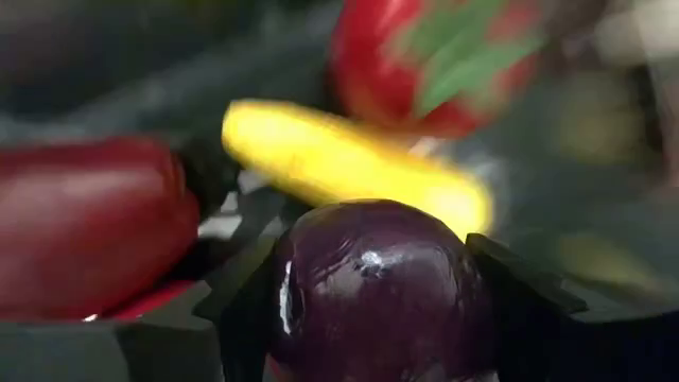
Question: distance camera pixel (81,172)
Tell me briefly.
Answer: Pixel (81,172) sits 10.8 centimetres from the camera.

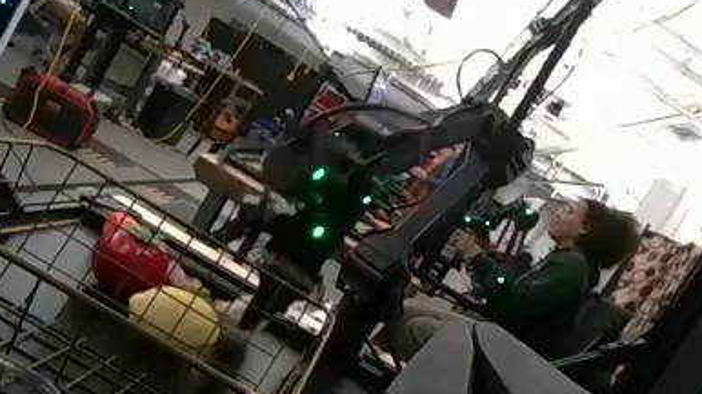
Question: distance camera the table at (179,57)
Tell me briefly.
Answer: The table at (179,57) sits 500.1 centimetres from the camera.

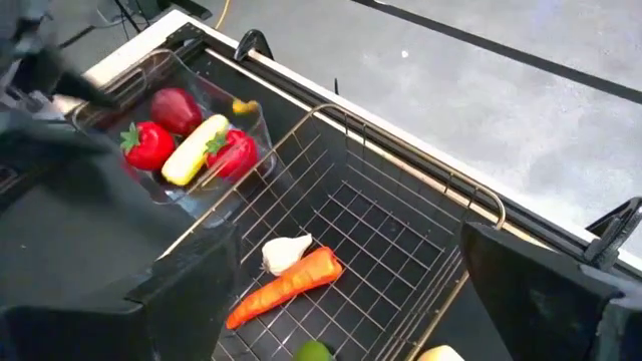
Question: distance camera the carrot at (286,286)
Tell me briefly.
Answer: The carrot at (286,286) sits 36.0 centimetres from the camera.

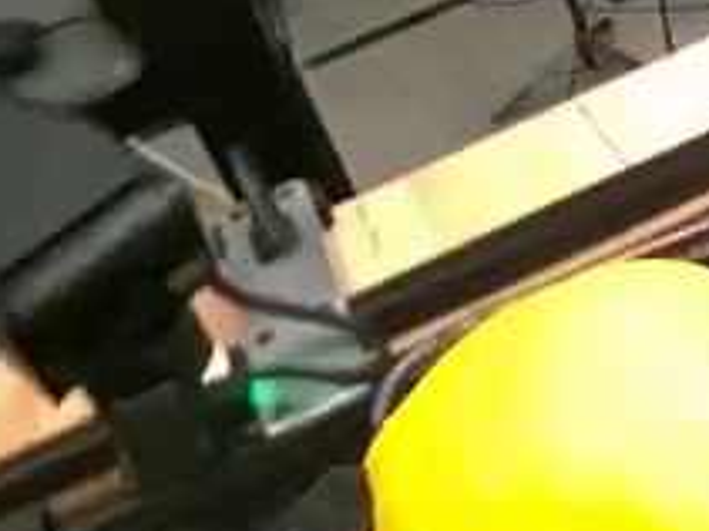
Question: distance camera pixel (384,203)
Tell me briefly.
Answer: Pixel (384,203) sits 62.2 centimetres from the camera.

